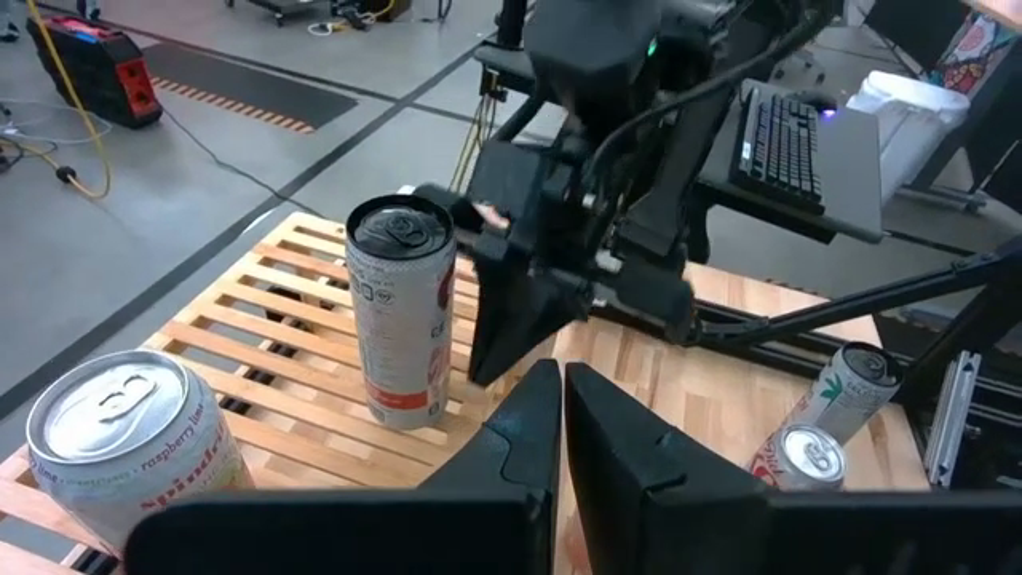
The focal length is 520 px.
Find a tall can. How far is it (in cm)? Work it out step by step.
Location: (403, 248)
Opposite edges: (355, 312), (451, 312)
Apparent span = 451 − 355 = 96 px
Actual span ≈ 5.1 cm
Depth = focal length × actual span / apparent span = 520 × 5.1 / 96 = 27.6 cm
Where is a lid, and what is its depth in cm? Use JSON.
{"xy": [112, 404], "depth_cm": 20.6}
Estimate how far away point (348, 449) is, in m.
0.339
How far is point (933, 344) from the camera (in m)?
0.584
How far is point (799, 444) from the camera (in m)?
0.438
